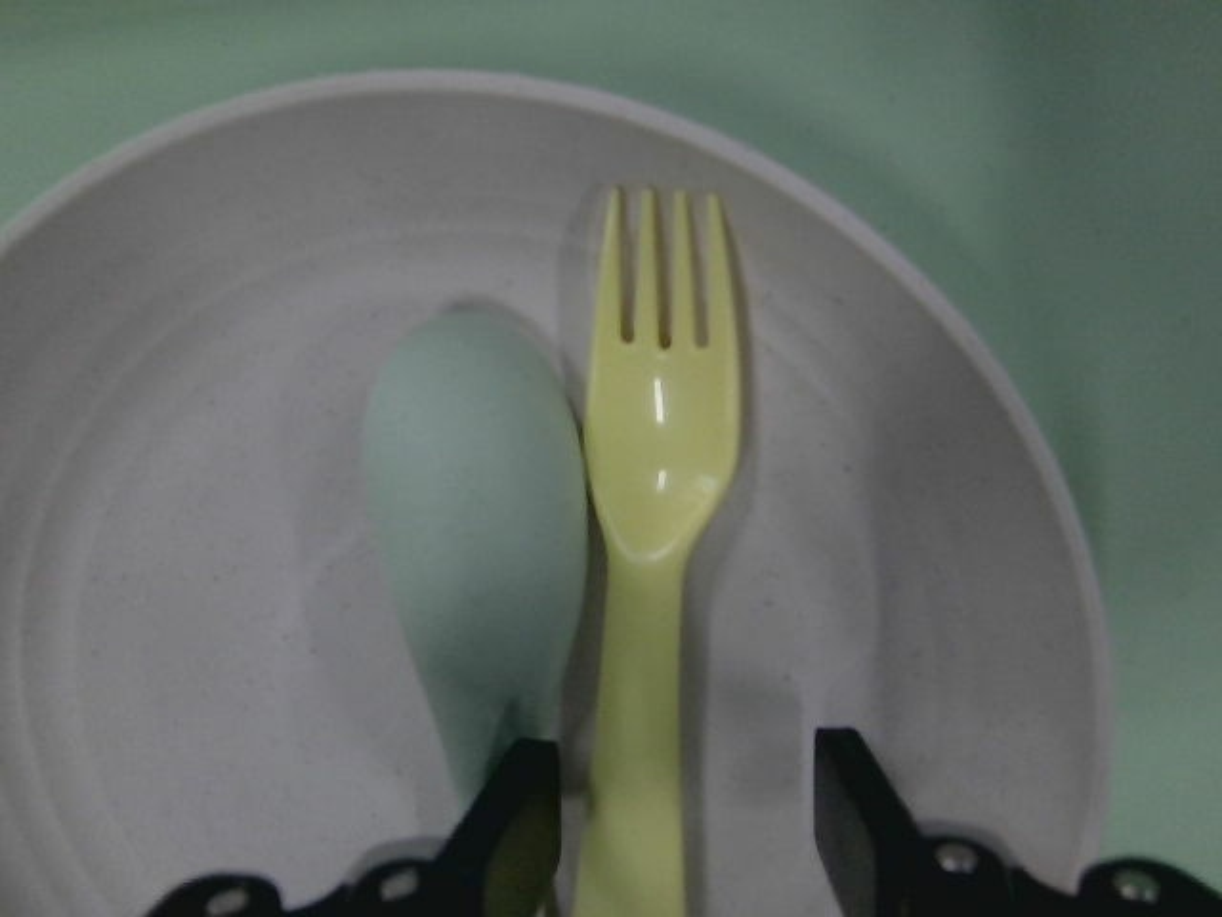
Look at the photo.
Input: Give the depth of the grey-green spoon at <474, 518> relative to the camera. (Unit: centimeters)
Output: 14.4 centimeters
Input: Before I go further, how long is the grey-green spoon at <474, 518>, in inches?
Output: 3.0 inches
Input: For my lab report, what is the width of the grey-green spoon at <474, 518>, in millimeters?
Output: 35 millimeters
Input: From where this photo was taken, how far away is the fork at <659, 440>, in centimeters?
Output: 14.8 centimeters
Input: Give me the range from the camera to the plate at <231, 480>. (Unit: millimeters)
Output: 157 millimeters
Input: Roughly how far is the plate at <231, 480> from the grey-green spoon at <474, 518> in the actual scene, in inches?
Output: 1.9 inches
